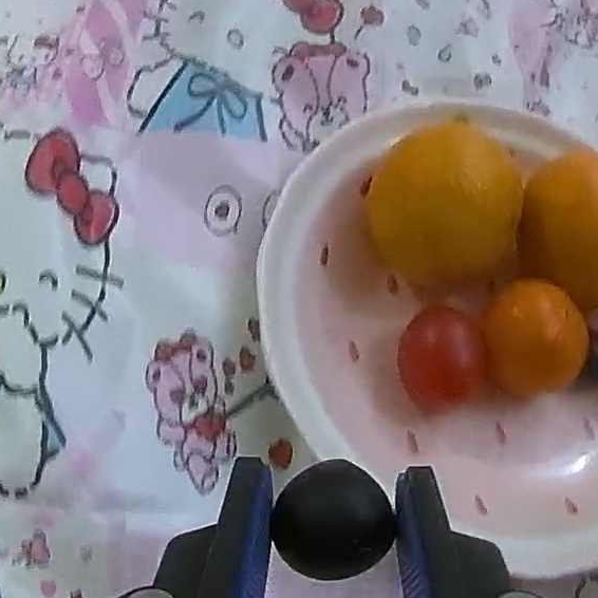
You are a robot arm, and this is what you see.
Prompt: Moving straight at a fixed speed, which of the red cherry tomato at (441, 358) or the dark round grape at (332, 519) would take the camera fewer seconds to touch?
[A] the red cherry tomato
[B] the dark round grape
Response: B

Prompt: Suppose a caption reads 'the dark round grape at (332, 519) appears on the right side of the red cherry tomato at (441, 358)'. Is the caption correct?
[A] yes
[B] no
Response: B

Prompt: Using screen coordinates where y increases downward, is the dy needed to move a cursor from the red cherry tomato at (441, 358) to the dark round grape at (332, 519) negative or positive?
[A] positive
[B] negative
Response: A

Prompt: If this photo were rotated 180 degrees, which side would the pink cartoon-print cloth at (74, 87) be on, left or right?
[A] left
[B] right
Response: B

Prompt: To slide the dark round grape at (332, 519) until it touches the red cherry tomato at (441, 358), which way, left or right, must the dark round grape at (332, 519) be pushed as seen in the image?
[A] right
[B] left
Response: A

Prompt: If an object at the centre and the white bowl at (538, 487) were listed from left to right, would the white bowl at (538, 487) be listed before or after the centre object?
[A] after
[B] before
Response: A

